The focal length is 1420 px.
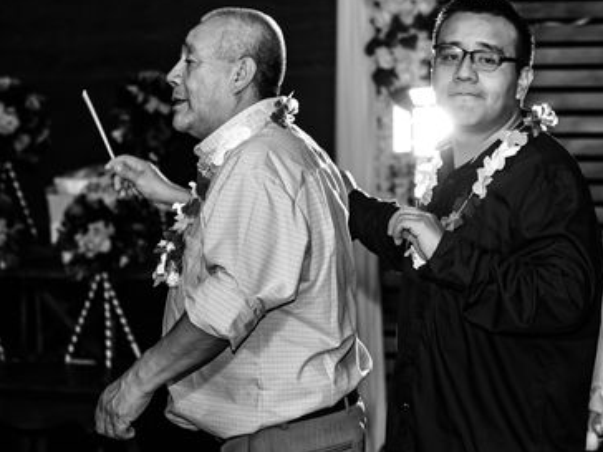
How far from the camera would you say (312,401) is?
275cm

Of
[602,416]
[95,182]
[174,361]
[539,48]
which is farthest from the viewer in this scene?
[539,48]

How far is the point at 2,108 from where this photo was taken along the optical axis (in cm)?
553

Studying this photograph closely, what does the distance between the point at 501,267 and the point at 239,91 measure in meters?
0.69

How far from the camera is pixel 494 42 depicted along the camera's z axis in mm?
2754

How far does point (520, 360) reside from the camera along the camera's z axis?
8.66ft

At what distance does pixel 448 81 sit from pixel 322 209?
352mm

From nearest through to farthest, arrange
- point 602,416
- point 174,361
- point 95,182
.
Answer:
1. point 174,361
2. point 602,416
3. point 95,182

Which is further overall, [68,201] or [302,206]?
[68,201]

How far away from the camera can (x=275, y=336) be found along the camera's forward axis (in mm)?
2764

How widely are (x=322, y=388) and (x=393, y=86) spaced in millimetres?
3318

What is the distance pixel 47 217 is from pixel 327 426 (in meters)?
4.27

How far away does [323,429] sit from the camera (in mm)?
2780

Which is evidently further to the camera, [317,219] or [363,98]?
[363,98]

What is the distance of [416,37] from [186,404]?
3345 millimetres

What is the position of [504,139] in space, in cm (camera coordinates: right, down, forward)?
(39, -17, 273)

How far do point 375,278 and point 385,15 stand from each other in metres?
1.12

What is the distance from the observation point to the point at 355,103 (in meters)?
6.05

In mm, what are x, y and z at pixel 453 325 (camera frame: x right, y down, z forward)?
(288, 189, 2686)

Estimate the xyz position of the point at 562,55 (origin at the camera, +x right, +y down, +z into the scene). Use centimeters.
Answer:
(112, -73, 608)

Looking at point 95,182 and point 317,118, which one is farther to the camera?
point 317,118

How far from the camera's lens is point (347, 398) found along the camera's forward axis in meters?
2.88

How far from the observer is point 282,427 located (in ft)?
9.04
